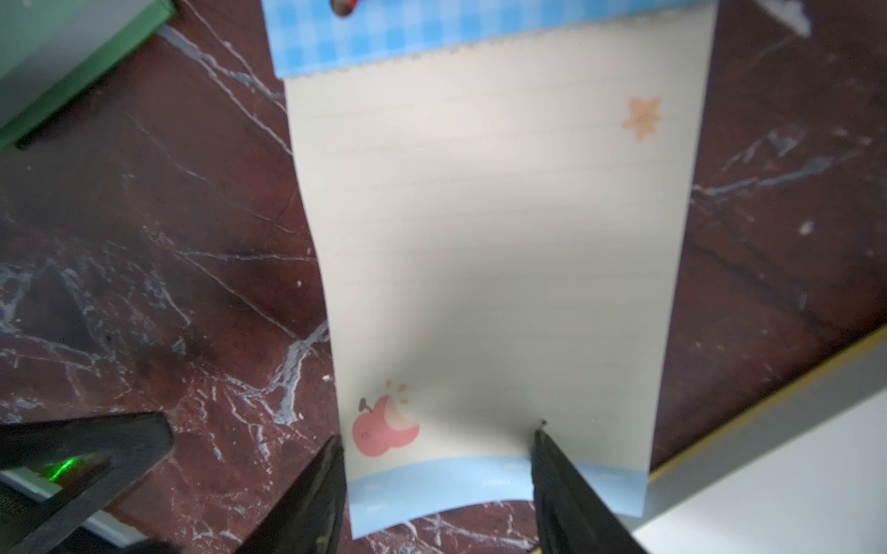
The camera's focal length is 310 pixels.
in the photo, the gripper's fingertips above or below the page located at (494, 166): below
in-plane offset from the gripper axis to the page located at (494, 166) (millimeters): right: 14 / up: 75
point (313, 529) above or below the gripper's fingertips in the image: below
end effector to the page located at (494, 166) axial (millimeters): 17
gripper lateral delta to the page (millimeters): right: 14
